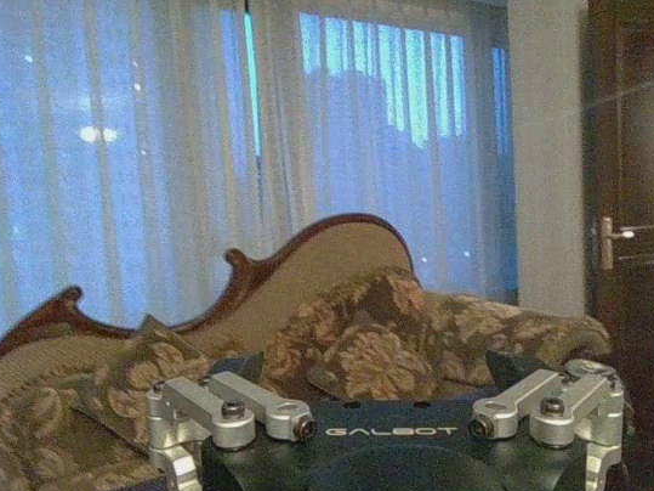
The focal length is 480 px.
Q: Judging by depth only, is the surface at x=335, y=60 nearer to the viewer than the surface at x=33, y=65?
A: no
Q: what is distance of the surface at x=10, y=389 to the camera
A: around 1.41 metres
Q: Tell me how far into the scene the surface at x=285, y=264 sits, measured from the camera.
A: around 1.95 metres
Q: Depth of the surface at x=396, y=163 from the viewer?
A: around 2.89 metres
